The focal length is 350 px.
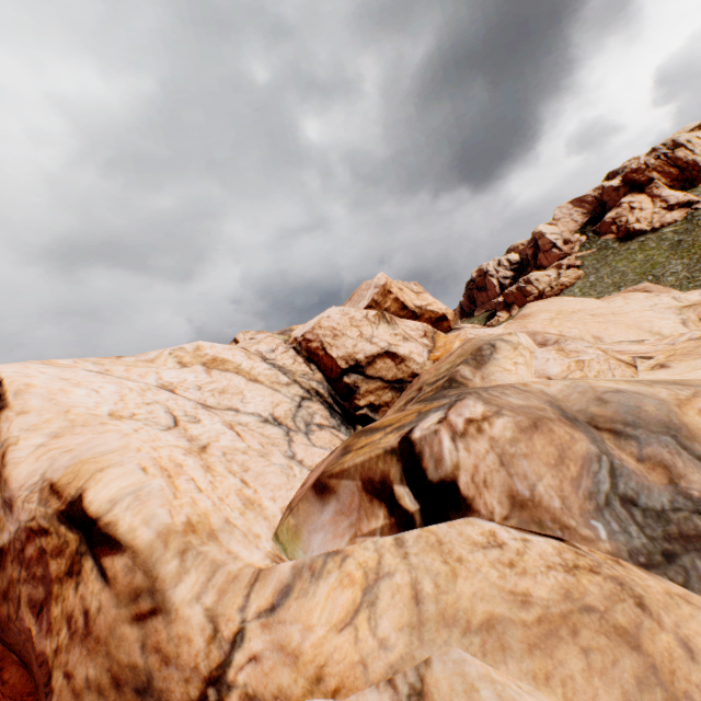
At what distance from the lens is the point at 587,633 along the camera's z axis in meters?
5.13

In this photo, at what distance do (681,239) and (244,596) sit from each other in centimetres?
7825

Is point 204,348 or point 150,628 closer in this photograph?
point 150,628

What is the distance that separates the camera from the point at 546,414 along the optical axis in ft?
25.5

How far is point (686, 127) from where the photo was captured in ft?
232

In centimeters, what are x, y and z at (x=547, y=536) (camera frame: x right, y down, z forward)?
(378, 357, 674)

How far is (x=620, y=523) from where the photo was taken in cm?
683

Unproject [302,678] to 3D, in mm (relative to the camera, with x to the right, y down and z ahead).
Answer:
(-663, 4563, 4875)

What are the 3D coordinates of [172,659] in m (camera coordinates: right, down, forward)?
(-2.72, 4.72, 5.35)

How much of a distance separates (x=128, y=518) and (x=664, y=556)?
9.72 m

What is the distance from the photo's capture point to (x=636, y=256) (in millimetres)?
59594

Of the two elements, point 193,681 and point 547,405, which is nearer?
point 193,681

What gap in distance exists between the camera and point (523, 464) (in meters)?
7.20

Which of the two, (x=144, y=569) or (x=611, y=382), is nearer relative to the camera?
(x=144, y=569)

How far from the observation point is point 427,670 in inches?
187

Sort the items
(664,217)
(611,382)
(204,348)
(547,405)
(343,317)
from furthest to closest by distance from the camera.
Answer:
1. (664,217)
2. (343,317)
3. (204,348)
4. (611,382)
5. (547,405)

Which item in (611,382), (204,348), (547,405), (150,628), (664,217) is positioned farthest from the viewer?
(664,217)

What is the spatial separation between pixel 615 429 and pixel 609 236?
78610 millimetres

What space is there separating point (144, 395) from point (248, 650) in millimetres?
9771

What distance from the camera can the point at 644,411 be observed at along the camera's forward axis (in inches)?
331

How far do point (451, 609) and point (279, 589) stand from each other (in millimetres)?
2729

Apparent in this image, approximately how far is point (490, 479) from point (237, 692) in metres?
5.37

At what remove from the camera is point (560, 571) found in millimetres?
5766
